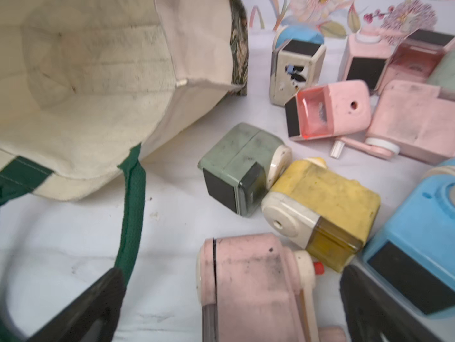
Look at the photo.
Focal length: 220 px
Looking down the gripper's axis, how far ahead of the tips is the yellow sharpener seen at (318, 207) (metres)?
approximately 0.082 metres
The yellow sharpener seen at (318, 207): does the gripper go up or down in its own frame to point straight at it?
down
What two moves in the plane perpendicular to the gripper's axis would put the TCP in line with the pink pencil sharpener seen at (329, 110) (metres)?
0.106 metres right and 0.029 metres up
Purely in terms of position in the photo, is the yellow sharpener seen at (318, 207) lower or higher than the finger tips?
higher
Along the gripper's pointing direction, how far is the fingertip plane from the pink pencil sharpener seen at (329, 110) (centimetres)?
approximately 16.9 centimetres
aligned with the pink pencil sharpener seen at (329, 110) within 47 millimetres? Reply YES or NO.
NO
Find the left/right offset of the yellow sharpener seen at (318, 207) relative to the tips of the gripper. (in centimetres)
7.3 centimetres right
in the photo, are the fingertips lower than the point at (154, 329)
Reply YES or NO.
NO
